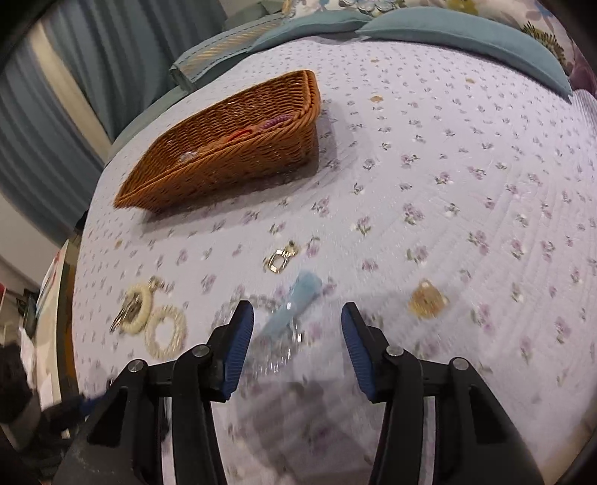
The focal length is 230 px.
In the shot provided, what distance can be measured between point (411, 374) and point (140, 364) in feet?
0.32

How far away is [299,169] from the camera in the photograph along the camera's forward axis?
0.23m

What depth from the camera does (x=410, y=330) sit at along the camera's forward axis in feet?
0.36

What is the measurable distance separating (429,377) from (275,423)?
0.293ft

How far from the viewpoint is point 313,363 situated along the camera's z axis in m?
0.12

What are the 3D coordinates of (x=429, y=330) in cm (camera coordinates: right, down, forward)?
(7.2, 4.8, 10.5)

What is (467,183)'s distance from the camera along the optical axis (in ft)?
0.48

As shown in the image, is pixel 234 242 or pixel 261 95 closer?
pixel 234 242

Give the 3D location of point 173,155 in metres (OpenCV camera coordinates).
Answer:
(-0.220, -0.154, 0.341)

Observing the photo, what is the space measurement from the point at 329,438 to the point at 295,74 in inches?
14.92

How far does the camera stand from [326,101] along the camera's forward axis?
0.30m

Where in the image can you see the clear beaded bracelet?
(276, 336)

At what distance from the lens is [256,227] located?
0.657 ft

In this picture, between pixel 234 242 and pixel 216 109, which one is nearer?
pixel 234 242

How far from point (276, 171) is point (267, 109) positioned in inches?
5.67

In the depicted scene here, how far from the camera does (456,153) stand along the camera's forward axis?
0.17m

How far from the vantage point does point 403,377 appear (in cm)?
6.1

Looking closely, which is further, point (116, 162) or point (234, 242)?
point (116, 162)
